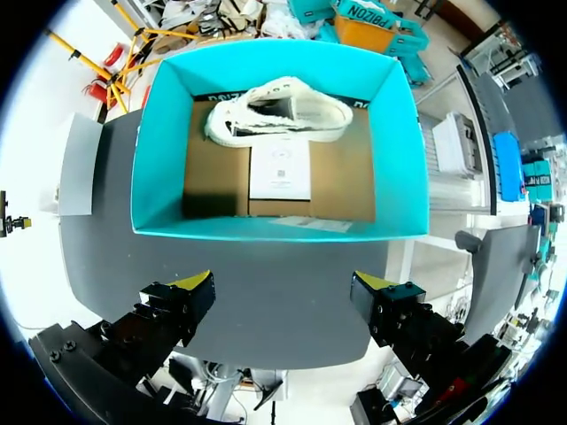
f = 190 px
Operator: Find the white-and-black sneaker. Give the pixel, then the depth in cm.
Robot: (279, 110), 29.4 centimetres
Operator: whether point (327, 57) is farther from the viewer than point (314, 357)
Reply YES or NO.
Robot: NO
